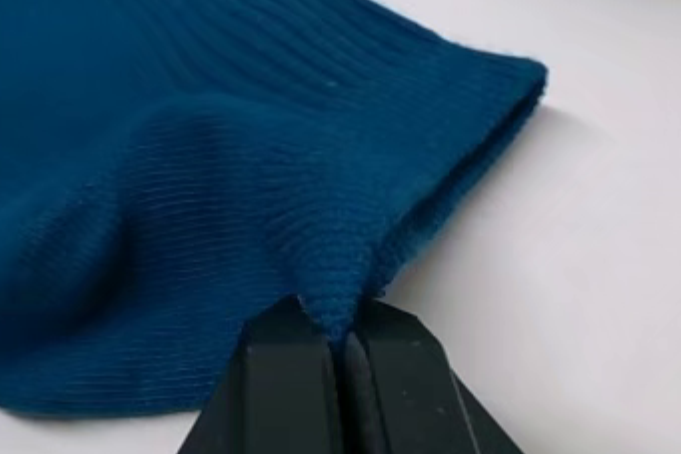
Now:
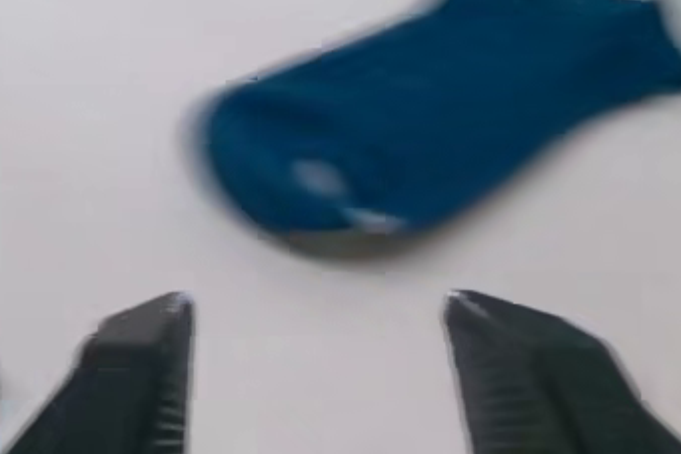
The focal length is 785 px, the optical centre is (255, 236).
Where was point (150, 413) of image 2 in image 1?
on the gripper
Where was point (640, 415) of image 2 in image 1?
on the gripper
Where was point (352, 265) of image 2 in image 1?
out of view
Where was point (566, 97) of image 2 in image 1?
out of view
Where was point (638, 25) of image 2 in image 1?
out of view
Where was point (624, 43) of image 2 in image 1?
out of view
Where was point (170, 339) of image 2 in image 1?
on the gripper
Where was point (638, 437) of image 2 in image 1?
on the gripper
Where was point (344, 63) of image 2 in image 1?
out of view
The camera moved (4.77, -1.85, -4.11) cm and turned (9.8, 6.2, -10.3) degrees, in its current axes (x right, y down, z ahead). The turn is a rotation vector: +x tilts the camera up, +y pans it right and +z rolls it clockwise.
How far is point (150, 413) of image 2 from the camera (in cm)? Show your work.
In image 1: it moves with the camera, so can't triangulate
Depth: about 6.8 cm
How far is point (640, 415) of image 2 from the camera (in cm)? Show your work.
In image 1: it moves with the camera, so can't triangulate
Depth: about 6.7 cm
